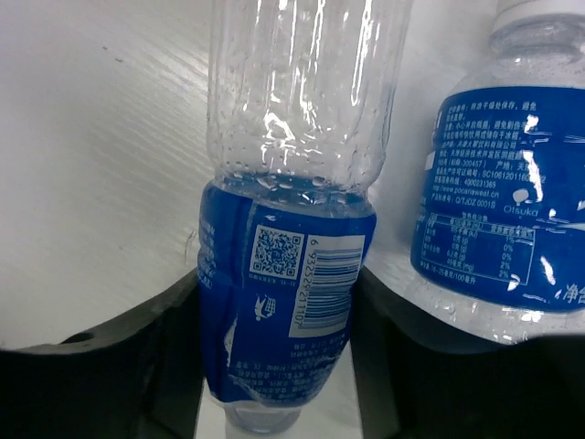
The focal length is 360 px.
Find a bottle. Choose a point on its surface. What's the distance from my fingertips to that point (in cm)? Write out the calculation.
Where the fingertips would meet: at (281, 269), depth ≈ 14.9 cm
Bottle: at (303, 70), depth ≈ 14.8 cm
Ahead = object depth - fingertip depth = 14.8 - 14.9 = -0.1 cm
Right of the fingertips ≈ 0.9 cm
Down from the fingertips ≈ -8.1 cm
Total distance = sqrt(ahead^2 + right^2 + down^2) = sqrt((-0.1)^2 + 0.9^2 + (-8.1)^2) = 8.2 cm
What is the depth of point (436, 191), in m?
0.128
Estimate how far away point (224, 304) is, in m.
0.106
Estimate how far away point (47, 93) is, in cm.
15.4
